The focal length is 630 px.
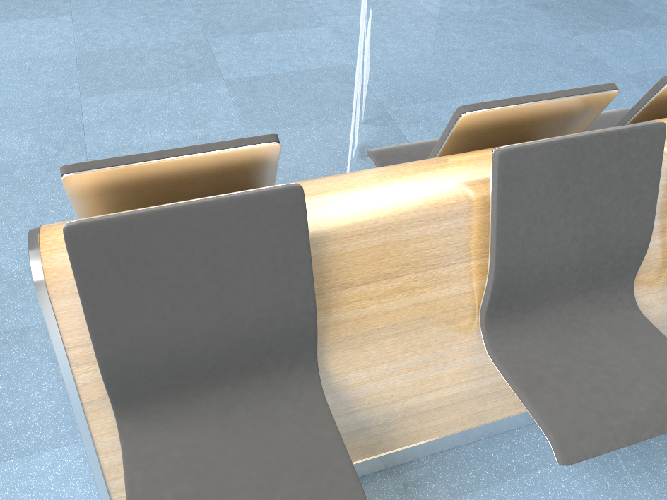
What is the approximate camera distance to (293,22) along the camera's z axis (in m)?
3.92

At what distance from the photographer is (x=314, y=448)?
4.75ft

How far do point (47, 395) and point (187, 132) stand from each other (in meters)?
1.48

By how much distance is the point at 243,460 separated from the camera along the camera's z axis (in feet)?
4.66

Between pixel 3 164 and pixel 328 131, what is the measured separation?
1.48 meters

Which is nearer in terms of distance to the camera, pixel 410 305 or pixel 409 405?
pixel 410 305

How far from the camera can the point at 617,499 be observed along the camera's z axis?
5.91 feet

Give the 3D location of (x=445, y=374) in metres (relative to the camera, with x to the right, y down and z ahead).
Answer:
(0.32, 0.35, 1.77)

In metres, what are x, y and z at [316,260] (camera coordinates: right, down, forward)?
(-0.04, 0.03, 1.49)

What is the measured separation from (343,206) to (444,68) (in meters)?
2.38

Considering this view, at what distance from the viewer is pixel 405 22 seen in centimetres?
400

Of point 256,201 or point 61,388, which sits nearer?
point 256,201

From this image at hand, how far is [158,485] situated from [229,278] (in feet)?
1.57

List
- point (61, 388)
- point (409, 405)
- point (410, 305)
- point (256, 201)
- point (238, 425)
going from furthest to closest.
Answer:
point (61, 388) → point (409, 405) → point (410, 305) → point (238, 425) → point (256, 201)

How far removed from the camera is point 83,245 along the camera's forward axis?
1236mm

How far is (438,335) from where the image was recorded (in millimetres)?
1705

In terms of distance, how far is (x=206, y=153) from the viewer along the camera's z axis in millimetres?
1419

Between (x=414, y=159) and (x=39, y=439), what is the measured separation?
4.97 ft

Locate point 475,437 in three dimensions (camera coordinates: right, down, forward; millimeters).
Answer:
(433, 571, 1907)

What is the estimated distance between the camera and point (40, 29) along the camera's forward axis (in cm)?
370

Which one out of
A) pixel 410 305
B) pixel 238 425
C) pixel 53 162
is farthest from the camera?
pixel 53 162

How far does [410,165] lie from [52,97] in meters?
2.33

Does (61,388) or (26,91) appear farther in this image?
(26,91)
